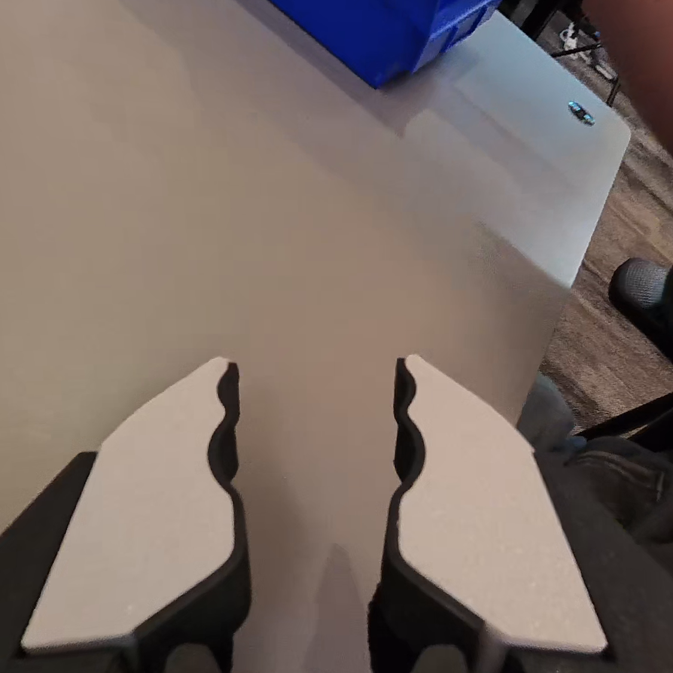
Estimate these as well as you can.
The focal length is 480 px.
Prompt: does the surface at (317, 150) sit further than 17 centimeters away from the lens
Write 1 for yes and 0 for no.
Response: 1

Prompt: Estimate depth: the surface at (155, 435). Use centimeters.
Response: 9.3 centimeters

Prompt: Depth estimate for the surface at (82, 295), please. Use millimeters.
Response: 201 millimeters

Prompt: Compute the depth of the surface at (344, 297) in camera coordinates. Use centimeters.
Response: 26.5 centimeters

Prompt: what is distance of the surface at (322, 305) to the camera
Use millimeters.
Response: 255 millimeters

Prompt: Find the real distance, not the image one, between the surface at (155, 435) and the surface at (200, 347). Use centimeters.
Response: 12.1 centimeters

